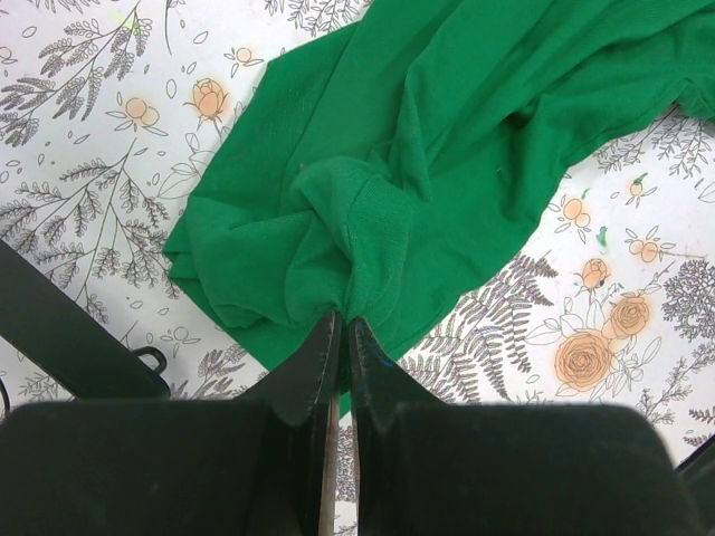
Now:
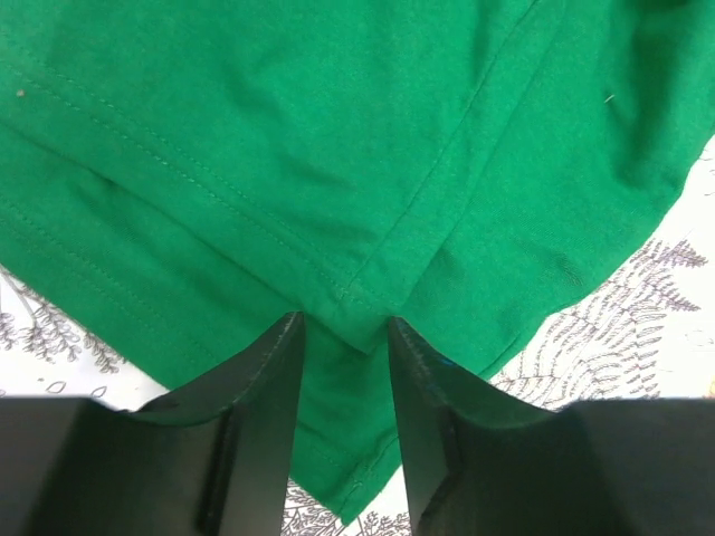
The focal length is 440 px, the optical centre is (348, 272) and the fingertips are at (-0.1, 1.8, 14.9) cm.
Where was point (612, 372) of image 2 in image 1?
[497, 340]
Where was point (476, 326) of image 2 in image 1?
[418, 300]
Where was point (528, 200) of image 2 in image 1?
[450, 224]
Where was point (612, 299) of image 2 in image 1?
[498, 291]
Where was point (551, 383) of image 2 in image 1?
[457, 343]
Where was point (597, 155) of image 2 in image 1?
[491, 201]
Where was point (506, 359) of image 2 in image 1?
[436, 322]
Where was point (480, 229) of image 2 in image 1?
[421, 240]
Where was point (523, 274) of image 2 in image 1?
[446, 267]
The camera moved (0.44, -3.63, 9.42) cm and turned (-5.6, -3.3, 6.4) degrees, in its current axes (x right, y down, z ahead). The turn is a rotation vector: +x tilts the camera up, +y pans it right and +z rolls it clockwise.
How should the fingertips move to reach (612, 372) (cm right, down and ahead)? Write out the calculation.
In image 1: (497, 340)
Lens distortion: small
Corrected for the turn = (497, 340) rotated by (5.6, 3.3, -6.4) degrees = (529, 279)
Disparity in y = 279 - 372 = -93 px
Pixels from centre = 279 - 272 = 7 px
Depth = (focal length * move down - pixels from centre * move ahead) / disparity = (440 * (-3.63) - 7 * 9.42) / (-93) = (-1597.2 - 65.94) / (-93) = -1663.14 / (-93) = 17.9 cm
Right of the camera ≈ 10.9 cm
Down from the camera ≈ 4.2 cm
Offset = (right, down, depth) - fingertips = (10.9, 4.2, 17.9) - (-0.1, 1.8, 14.9) = (11.0, 2.4, 3.0) cm
Between the fingers? no
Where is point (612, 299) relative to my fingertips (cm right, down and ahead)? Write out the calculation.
In image 1: (498, 291)
Lens distortion: small
Corrected for the turn = (498, 291) rotated by (5.6, 3.3, -6.4) degrees = (526, 229)
Disparity in x = 526 - 612 = -86 px
Pixels from centre = 526 - 348 = 178 px
Depth = (focal length * move right - pixels from centre * move ahead) / disparity = (440 * 0.44 - 178 * 9.42) / (-86) = (193.6 - 1676.76) / (-86) = -1483.16 / (-86) = 17.2 cm
Right of the camera = (x - centre x) * depth / focal length = (612 - 348) * 17.2 / 440 = 10.3 cm
Down from the camera = (y - centre y) * depth / focal length = (299 - 272) * 17.2 / 440 = 1.1 cm
Offset = (right, down, depth) - fingertips = (10.3, 1.1, 17.2) - (-0.1, 1.8, 14.9) = (10.4, -0.7, 2.3) cm
Between the fingers? no
